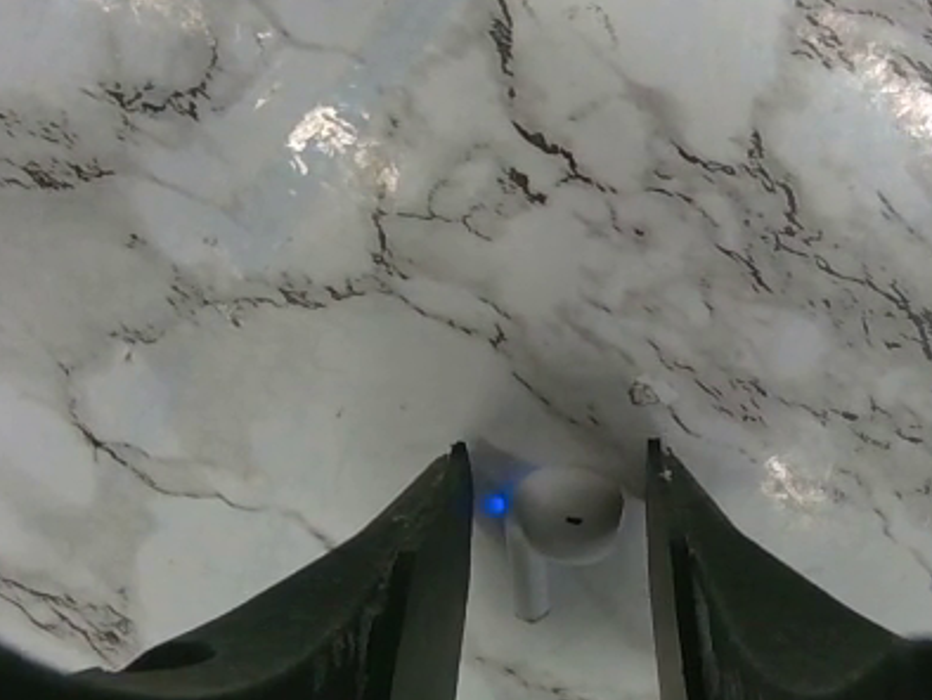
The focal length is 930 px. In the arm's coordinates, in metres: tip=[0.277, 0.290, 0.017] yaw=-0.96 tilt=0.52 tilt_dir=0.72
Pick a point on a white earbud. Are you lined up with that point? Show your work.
White earbud: pixel (566, 507)
Spot straight below the gripper: (559, 466)
Error right in the image ≈ 0.001 m
Error up in the image ≈ -0.008 m
Image right, in the arm's axes = (cos(yaw), sin(yaw)) = (cos(-0.96), sin(-0.96)) = (0.574, -0.819)
Image up, in the arm's axes = (-sin(yaw), cos(yaw)) = (0.819, 0.574)
Move = error right × image right + error up × image up = 0.001 × (0.574, -0.819) + (-0.008) × (0.819, 0.574) = (-0.006, -0.005) m
Goal = tip + move = (0.277, 0.290) + (-0.006, -0.005) = (0.271, 0.285) m
Length of the move = √((-0.006)² + (-0.005)²) = 0.008 m
Lined up (within 0.02 m)? 0.008 < 0.02, so yes
